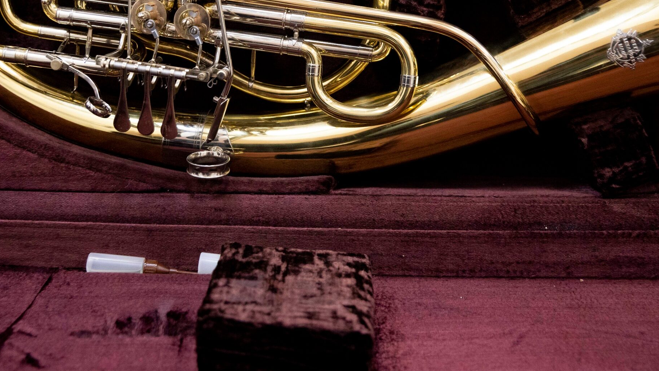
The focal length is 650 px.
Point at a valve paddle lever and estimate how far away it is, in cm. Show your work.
Location: (121, 107)
Opposite edges: (123, 72), (123, 132)
Apparent size = 132 − 72 = 60 px
Actual size ≈ 5.0 cm
Distance from the camera = focal length × actual size / apparent size = 650 × 5.0 / 60 = 54.2 cm
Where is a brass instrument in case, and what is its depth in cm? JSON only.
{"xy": [209, 21], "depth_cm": 55.8}
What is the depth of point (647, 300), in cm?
57.1
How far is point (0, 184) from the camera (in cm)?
60.8
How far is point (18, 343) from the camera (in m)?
0.508
